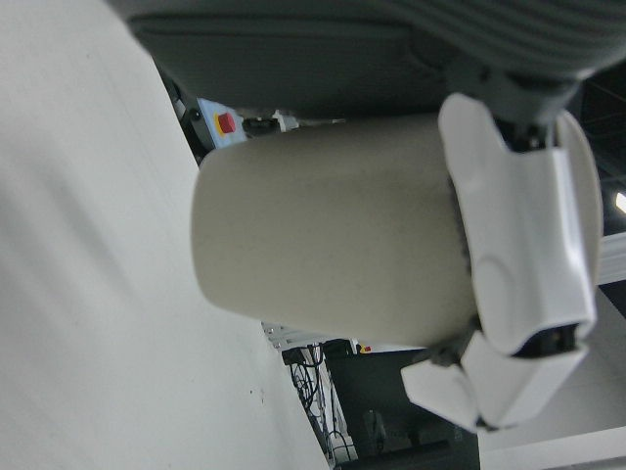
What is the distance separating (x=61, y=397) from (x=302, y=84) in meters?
0.246

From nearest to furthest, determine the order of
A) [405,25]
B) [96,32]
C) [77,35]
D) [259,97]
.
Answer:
[405,25], [259,97], [77,35], [96,32]

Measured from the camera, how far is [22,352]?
0.768ft

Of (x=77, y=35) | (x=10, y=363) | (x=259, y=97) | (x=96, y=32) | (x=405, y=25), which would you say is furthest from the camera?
(x=96, y=32)

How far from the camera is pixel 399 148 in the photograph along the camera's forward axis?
109mm

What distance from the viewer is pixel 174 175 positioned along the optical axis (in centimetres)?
48.6

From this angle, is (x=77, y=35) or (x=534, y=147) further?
(x=77, y=35)

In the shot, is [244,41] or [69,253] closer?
[244,41]

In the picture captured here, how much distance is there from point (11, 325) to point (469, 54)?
0.826 feet

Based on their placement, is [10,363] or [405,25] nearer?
[405,25]

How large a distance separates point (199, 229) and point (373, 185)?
5.2cm

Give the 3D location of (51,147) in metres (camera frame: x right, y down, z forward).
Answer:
(-0.172, -0.056, 0.295)

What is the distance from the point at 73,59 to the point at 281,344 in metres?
0.502

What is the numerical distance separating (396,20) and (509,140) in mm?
27

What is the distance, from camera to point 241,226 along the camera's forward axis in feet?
0.398

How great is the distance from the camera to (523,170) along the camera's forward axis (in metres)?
0.072

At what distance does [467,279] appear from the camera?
101 mm

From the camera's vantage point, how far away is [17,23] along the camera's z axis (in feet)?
0.950

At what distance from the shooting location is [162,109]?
0.498 meters

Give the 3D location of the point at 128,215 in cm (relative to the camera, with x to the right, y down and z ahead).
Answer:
(-15.3, -1.4, 37.2)

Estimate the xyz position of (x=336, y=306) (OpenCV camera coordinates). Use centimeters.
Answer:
(0.6, 1.8, 11.3)

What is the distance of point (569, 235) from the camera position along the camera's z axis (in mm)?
74
